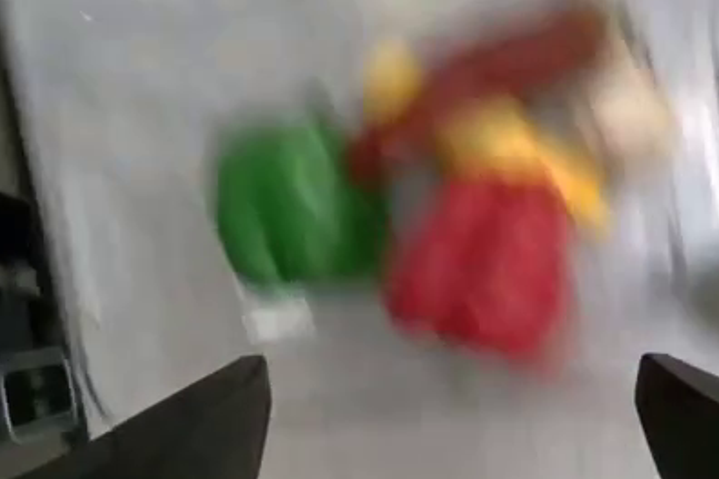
(1) Should the gripper move to the right or to the left in order to line up with the red pepper at [483, 271]?
Options: left | right
Solution: right
(2) After a forward step of 6cm, would the gripper's fingertips sit short of the red pepper at [483, 271]?
Options: No | Yes
Solution: Yes
